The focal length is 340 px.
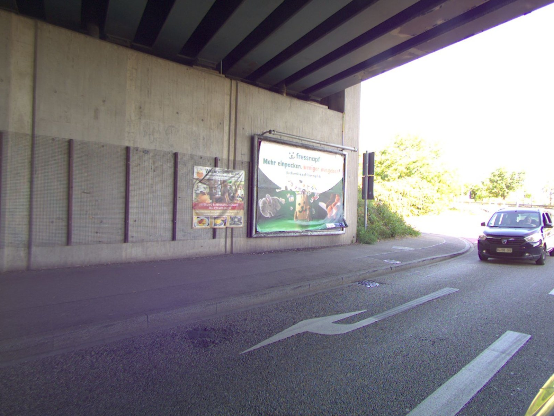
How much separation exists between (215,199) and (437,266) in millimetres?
6103

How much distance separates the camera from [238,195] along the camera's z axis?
9215 millimetres

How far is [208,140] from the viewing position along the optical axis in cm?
866

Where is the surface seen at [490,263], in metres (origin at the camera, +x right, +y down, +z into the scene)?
(6.18, 1.54, 9.76)

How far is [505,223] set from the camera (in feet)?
34.6

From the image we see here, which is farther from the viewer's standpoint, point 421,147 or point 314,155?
point 421,147

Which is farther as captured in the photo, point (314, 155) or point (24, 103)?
point (314, 155)

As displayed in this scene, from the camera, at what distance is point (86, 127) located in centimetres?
699

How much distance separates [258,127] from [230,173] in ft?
5.15

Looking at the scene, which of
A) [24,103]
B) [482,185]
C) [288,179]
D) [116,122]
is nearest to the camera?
[24,103]

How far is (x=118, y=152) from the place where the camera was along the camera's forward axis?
738 centimetres

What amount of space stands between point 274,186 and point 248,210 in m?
1.04

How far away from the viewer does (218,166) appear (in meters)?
8.81

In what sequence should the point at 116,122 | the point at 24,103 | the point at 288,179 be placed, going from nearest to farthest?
the point at 24,103 → the point at 116,122 → the point at 288,179

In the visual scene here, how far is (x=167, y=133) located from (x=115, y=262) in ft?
9.68

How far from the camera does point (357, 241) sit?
40.3ft

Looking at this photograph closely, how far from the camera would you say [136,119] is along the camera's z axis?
7616 mm

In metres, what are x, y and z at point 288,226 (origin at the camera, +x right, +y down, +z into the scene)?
(0.35, 0.54, 10.24)

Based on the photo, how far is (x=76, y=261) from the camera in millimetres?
6952

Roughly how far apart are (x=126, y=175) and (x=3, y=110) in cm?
227

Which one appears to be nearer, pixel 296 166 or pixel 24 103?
pixel 24 103

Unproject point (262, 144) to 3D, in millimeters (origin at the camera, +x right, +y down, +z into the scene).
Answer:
(-401, -1697, 9589)

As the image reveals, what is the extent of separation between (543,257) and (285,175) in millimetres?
7718
